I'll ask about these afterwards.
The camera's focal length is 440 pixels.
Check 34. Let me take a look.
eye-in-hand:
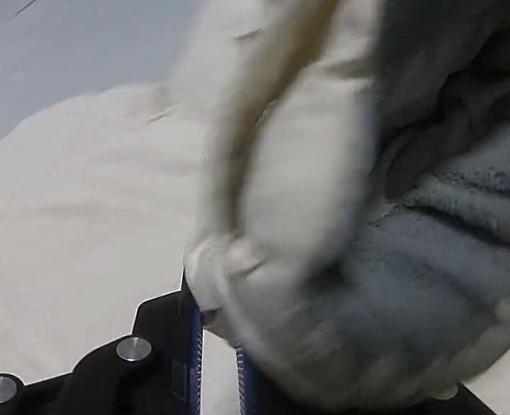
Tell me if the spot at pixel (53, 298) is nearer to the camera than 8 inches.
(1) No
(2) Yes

1

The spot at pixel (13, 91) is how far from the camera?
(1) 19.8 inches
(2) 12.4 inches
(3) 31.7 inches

1

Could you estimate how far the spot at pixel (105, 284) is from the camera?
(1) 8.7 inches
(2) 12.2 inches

2

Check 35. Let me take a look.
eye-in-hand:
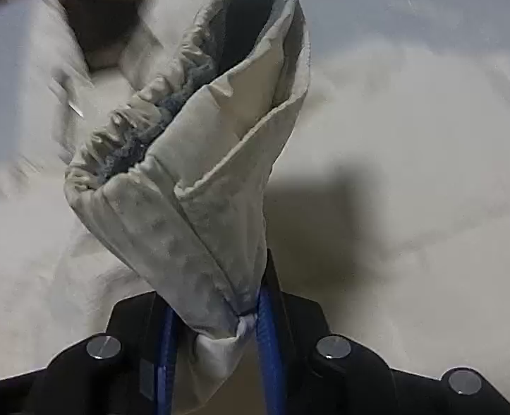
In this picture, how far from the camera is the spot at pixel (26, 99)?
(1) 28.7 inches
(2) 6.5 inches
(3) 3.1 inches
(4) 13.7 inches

4

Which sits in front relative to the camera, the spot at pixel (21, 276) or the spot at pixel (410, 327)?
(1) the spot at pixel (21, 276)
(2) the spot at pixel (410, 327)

2

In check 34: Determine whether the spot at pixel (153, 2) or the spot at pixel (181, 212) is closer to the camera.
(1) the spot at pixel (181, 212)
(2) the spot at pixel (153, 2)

1

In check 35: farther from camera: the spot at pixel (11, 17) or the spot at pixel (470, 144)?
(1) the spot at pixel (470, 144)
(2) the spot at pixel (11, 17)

2

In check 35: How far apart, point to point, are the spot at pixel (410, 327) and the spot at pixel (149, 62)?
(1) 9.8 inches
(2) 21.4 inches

1

